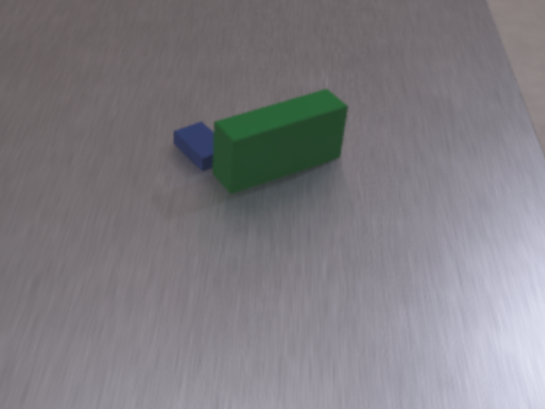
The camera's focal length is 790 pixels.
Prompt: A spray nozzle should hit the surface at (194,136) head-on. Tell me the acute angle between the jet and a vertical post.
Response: 1°

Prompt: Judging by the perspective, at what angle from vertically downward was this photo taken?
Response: 50°

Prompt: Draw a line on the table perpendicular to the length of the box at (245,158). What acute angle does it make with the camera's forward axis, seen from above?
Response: 32°

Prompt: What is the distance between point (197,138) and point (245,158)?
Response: 5 centimetres

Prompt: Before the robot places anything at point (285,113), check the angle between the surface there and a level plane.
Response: 0°

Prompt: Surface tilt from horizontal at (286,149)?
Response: 90°

